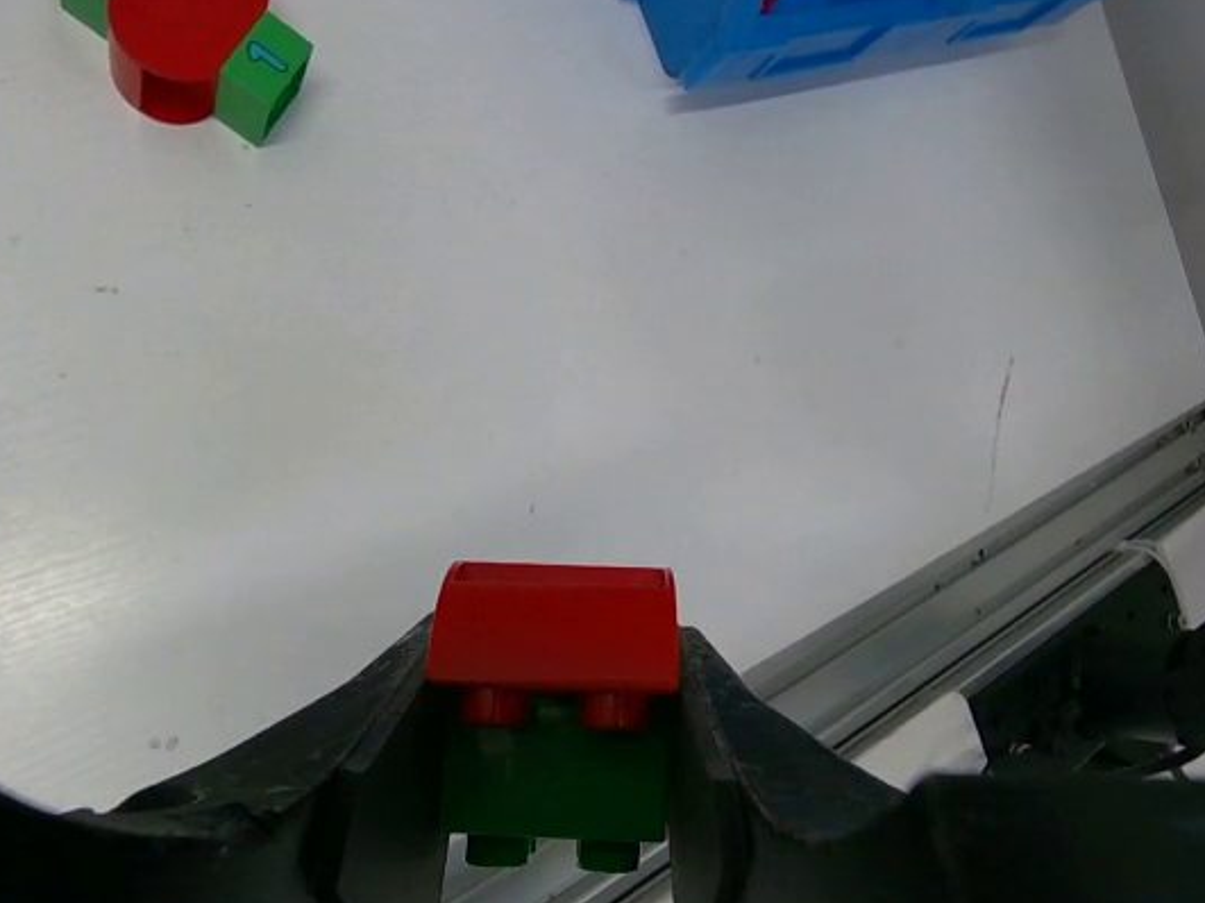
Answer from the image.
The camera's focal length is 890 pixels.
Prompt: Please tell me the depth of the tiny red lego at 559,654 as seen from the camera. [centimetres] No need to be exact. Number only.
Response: 12

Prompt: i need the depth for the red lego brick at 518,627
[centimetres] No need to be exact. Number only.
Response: 12

